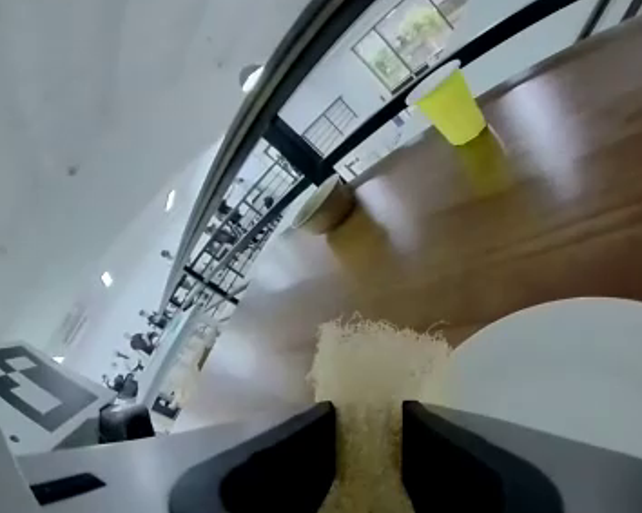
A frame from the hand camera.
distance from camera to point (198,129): 176.6 in
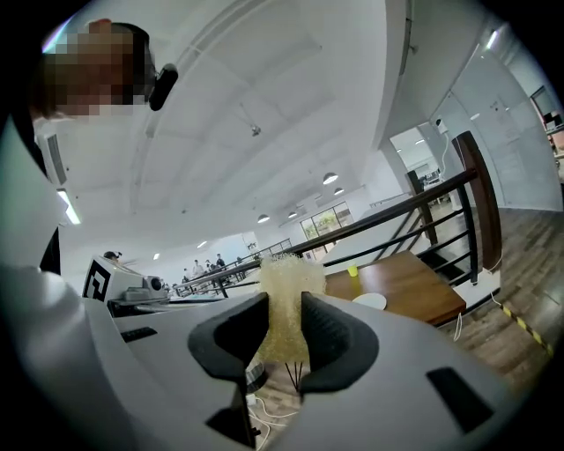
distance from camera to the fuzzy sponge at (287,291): 4.2 in
